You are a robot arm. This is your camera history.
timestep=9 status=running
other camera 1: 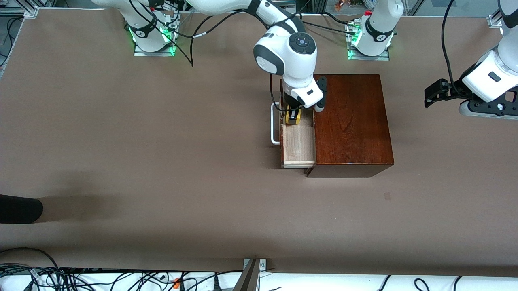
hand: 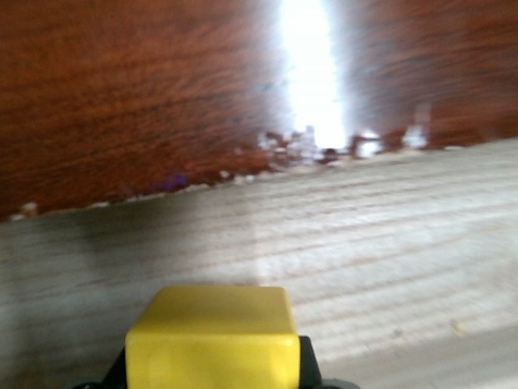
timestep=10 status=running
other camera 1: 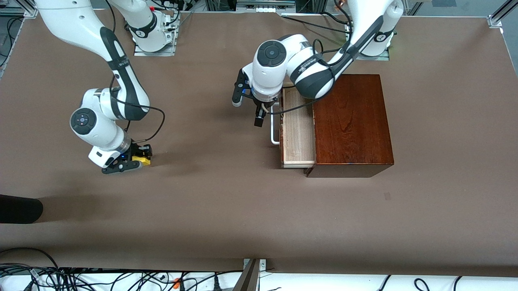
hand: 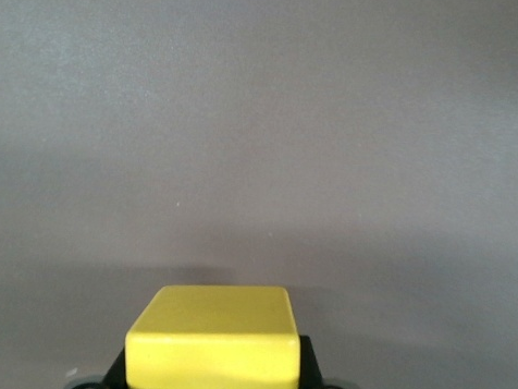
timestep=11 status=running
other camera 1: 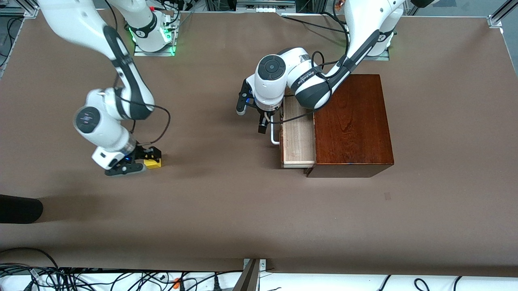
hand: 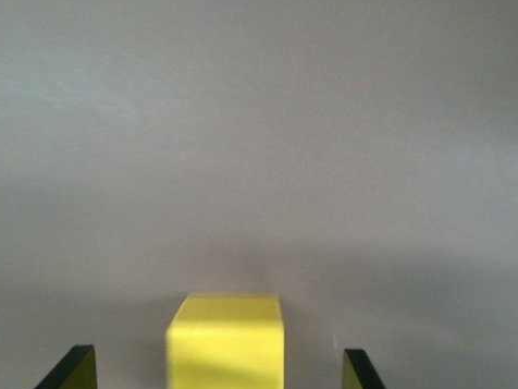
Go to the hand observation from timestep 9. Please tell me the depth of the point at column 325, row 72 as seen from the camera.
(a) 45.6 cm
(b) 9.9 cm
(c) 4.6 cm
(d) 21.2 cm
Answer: b
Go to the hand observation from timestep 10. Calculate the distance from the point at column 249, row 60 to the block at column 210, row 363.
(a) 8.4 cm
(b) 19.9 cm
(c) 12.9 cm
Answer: c
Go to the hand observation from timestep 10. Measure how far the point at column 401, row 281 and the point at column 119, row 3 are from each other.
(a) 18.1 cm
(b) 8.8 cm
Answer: a
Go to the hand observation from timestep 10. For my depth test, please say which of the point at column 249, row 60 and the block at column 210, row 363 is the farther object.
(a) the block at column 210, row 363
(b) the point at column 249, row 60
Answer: b
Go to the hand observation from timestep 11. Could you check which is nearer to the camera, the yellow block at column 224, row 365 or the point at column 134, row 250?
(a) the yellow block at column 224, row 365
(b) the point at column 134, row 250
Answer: a
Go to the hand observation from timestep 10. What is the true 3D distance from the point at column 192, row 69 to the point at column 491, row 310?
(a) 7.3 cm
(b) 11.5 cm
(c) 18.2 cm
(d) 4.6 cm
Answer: c
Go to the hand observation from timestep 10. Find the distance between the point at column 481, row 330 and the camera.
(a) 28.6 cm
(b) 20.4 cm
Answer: b
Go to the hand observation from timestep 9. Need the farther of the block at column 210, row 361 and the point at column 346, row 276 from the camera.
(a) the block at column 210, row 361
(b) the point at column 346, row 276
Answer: b
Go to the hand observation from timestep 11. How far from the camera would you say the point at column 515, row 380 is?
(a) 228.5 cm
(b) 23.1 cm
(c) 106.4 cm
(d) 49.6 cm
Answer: b
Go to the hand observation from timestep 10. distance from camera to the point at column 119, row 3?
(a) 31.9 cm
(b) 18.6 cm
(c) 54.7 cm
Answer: b
